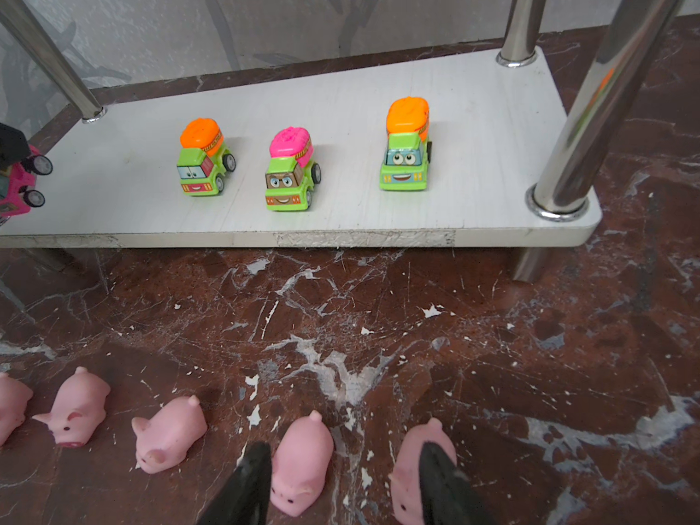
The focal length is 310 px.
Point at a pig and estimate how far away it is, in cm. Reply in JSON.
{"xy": [77, 413], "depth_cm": 21.4}
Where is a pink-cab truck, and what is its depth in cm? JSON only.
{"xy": [7, 191], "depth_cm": 20.4}
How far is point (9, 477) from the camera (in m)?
0.226
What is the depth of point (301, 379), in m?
0.222
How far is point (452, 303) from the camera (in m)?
0.229
